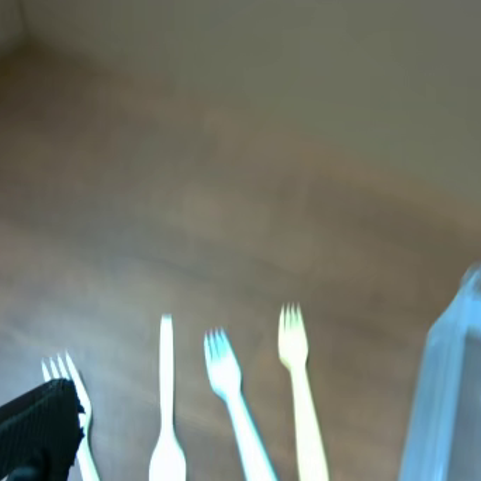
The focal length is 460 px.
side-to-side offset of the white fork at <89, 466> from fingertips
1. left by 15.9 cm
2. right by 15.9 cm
1

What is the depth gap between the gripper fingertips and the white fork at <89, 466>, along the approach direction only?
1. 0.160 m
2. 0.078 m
1

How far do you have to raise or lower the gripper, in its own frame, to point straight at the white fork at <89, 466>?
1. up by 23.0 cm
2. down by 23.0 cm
2

